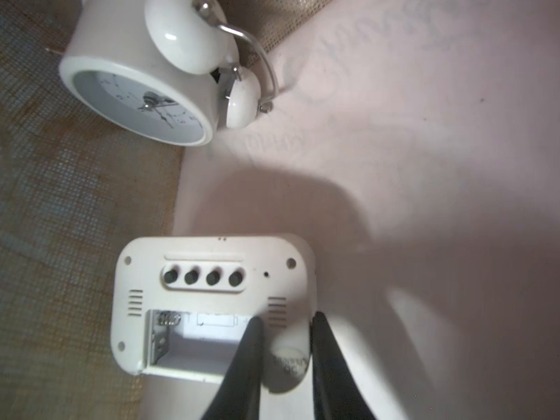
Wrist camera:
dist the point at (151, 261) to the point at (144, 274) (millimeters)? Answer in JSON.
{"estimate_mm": 6}

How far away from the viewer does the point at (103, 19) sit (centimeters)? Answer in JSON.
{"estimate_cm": 8.7}

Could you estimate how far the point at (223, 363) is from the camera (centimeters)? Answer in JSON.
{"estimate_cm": 9.8}

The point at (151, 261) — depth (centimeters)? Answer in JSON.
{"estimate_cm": 10.3}

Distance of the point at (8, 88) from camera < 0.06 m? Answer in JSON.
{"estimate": false}

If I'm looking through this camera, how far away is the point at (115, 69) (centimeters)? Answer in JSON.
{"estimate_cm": 8.7}

